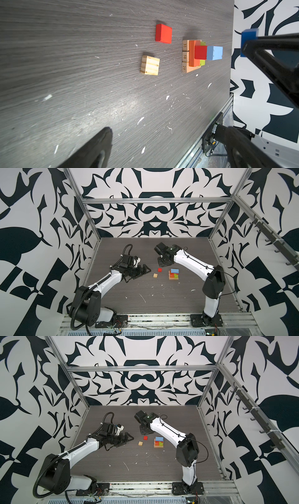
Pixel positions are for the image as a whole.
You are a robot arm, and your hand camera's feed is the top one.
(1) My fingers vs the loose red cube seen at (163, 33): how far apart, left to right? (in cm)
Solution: 0.3 cm to the left.
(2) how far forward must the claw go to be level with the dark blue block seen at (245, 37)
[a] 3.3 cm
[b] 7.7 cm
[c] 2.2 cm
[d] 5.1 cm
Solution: b
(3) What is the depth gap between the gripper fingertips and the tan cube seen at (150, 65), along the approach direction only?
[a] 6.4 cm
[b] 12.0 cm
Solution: b
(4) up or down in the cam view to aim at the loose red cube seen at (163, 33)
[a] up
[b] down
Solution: a
